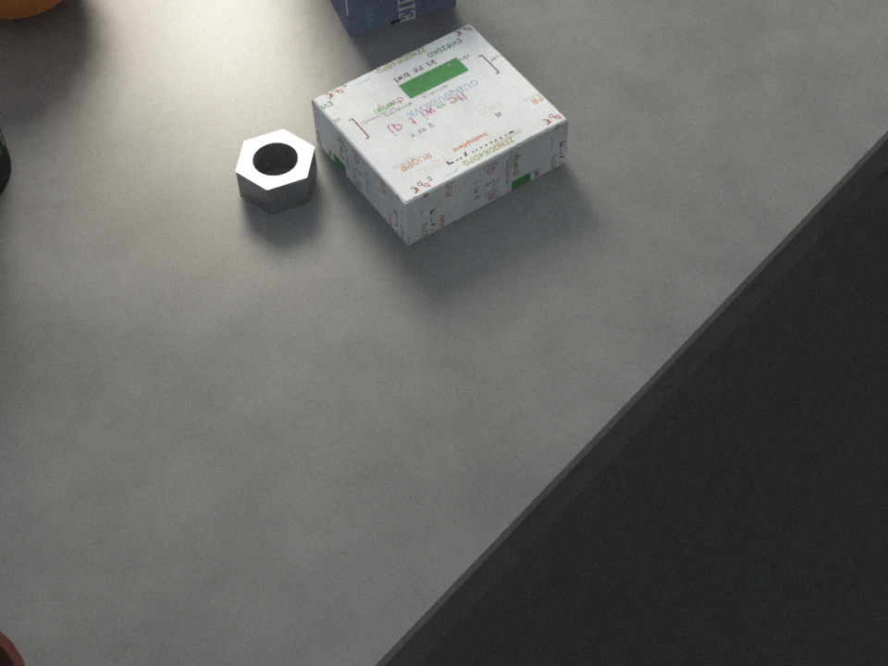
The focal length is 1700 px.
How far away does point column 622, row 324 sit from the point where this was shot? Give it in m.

Roughly 0.718 metres.

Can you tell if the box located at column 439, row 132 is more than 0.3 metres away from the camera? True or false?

true

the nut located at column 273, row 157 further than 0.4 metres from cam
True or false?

true

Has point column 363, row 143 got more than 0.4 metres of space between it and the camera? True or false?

true

